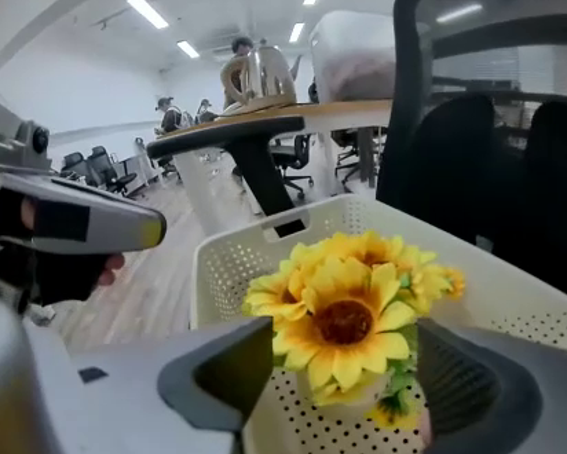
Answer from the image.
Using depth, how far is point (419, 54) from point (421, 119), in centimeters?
12.7 cm
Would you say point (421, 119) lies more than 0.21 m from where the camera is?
Yes
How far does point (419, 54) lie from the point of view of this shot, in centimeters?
24.0 cm
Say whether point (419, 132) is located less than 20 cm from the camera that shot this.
No
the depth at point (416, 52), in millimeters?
245 mm
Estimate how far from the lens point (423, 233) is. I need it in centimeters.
20.3 cm
